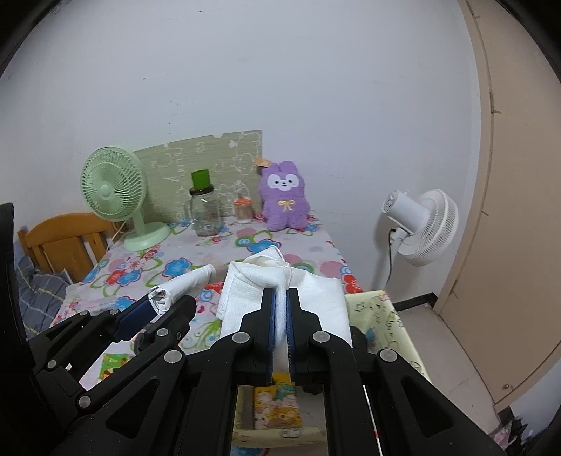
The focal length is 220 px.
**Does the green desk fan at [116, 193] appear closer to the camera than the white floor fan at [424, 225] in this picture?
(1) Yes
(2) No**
(1) Yes

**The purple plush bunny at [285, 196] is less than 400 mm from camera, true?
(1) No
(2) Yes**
(1) No

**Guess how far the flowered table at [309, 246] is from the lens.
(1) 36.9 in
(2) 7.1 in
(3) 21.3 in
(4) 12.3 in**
(3) 21.3 in

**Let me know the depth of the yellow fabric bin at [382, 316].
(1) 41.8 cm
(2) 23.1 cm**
(2) 23.1 cm

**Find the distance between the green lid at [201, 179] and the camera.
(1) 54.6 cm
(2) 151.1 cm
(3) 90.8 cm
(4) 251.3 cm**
(1) 54.6 cm

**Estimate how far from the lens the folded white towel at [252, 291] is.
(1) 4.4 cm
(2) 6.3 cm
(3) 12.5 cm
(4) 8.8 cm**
(3) 12.5 cm

